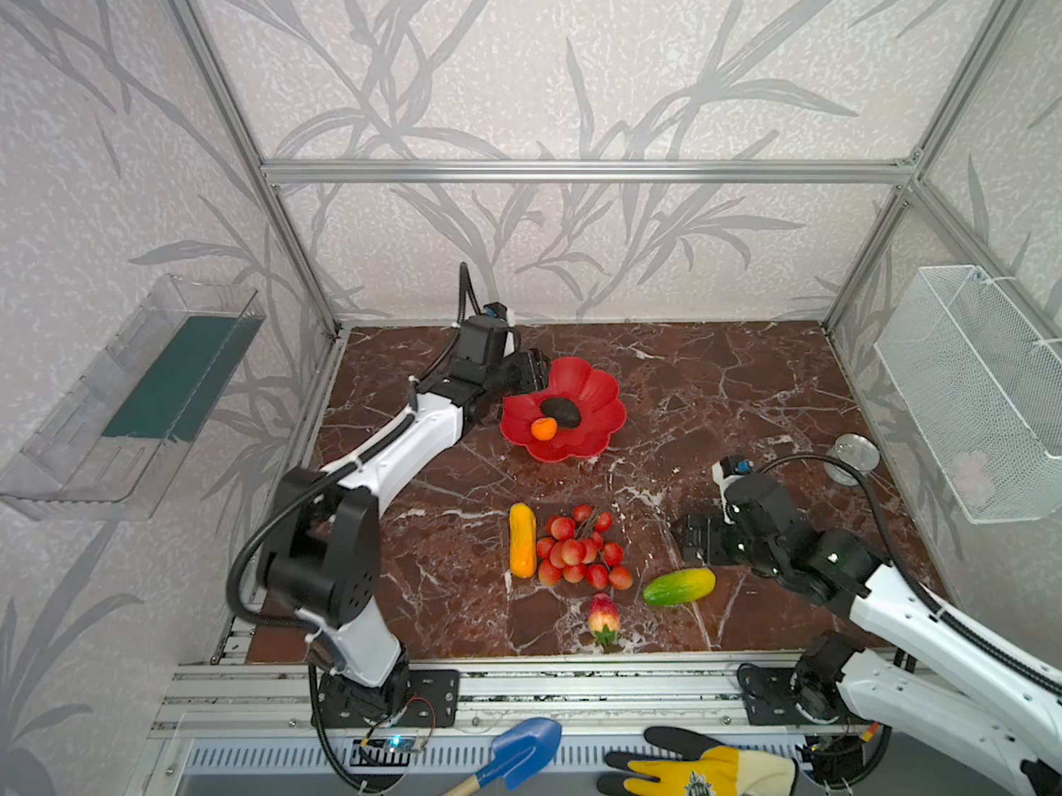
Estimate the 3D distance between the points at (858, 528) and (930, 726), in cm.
41.7
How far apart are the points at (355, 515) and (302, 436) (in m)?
0.717
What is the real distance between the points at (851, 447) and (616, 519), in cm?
45.2
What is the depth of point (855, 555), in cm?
55.8
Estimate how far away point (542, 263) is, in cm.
115.5
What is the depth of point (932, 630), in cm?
48.8
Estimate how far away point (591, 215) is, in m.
1.065
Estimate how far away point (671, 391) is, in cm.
112.0
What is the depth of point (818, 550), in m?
0.572
